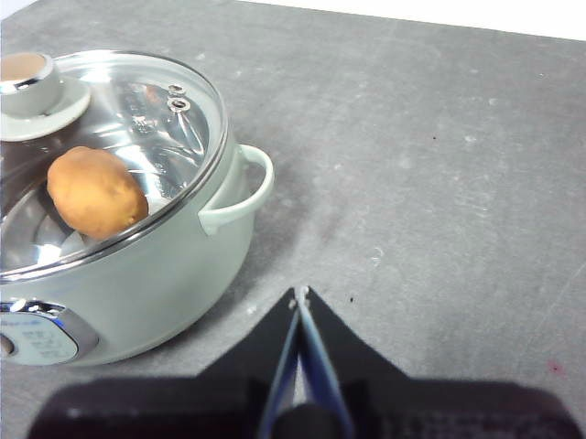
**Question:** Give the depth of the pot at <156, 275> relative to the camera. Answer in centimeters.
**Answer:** ~26.3 centimeters

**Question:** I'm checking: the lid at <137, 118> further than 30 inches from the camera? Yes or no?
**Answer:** no

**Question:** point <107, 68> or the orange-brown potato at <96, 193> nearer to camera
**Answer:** the orange-brown potato at <96, 193>

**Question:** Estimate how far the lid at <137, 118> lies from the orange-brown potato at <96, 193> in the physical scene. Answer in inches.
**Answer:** ~3.9 inches

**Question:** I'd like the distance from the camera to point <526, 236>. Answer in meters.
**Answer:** ~0.384 meters

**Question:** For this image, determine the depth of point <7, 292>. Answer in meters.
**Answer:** ~0.227 meters

